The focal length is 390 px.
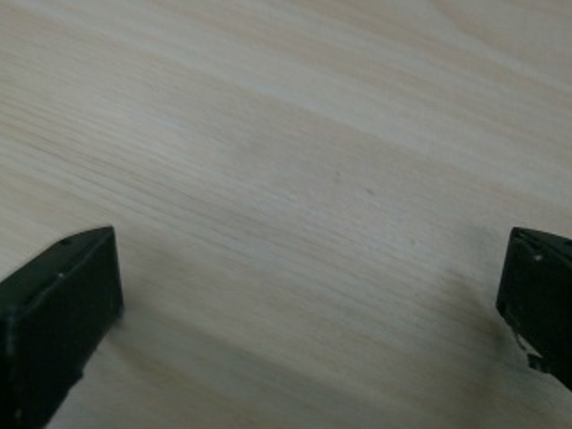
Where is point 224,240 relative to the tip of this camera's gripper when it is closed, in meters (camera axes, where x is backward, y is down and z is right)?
(-0.002, 0.001, -0.023)

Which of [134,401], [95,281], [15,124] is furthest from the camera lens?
[15,124]

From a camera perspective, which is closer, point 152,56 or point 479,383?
point 479,383

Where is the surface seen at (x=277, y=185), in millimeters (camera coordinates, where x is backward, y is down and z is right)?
(-122, -9, -3)

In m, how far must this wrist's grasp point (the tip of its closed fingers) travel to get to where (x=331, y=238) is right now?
0.010

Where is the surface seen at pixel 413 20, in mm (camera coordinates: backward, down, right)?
(-150, -74, 49)

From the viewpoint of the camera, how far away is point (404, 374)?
0.107 metres

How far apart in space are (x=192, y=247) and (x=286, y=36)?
82mm

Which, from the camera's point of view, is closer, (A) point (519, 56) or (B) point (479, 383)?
(B) point (479, 383)

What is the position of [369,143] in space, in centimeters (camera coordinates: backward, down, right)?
(-13.0, -2.3, 2.7)

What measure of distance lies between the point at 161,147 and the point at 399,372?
0.097 m

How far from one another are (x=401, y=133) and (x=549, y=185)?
0.051 m

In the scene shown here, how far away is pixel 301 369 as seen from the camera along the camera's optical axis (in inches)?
4.12

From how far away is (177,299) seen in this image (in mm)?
107

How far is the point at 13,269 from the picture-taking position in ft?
0.348

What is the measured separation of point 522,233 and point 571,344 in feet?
0.077

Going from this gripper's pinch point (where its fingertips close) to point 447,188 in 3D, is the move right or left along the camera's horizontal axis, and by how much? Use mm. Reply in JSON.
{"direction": "right", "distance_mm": 47}

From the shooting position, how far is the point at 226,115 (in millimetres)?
127

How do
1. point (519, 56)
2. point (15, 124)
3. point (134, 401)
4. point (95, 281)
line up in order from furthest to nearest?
point (519, 56) → point (15, 124) → point (134, 401) → point (95, 281)

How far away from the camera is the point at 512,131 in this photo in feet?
0.446

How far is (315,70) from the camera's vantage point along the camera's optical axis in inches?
5.32

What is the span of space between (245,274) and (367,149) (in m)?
0.057

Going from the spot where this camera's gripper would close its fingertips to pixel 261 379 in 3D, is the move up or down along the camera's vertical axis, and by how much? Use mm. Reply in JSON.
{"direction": "down", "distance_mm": 38}

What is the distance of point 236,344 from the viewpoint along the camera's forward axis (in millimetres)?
105

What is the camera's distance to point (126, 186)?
4.60 inches

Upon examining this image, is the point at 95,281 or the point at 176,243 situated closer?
the point at 95,281

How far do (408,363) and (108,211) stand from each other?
3.78 inches
